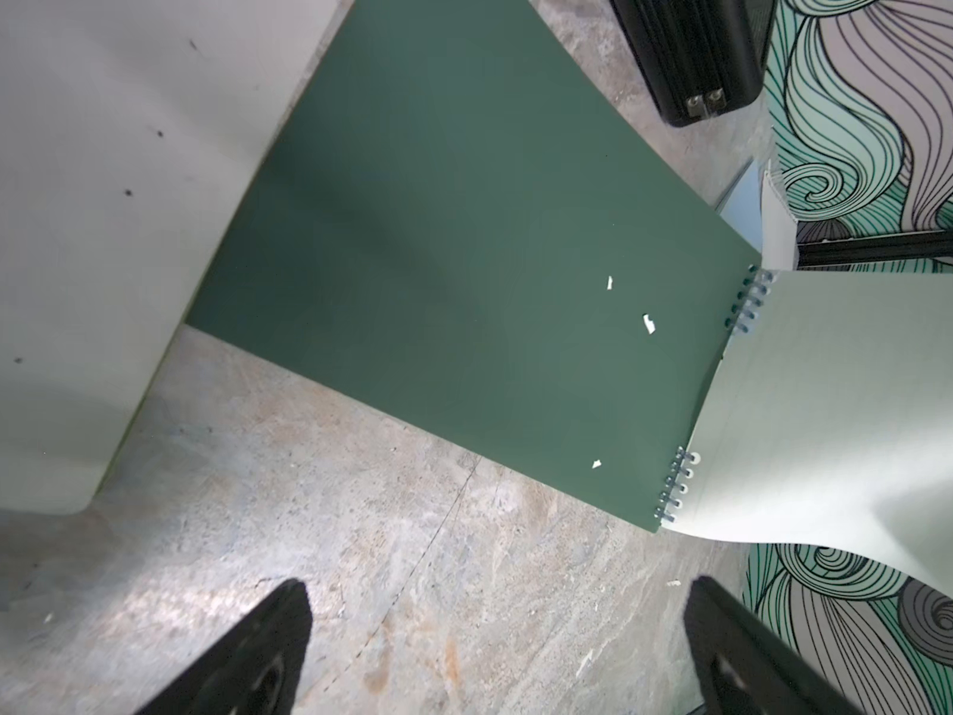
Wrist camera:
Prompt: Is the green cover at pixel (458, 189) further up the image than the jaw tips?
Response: Yes.

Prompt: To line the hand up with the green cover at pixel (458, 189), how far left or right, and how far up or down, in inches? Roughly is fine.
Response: Shift 1in left and 3in up.

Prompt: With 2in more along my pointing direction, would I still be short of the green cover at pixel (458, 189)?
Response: yes

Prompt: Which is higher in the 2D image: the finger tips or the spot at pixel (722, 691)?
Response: In the 2D image, the finger tips appear higher than the spot at pixel (722, 691).

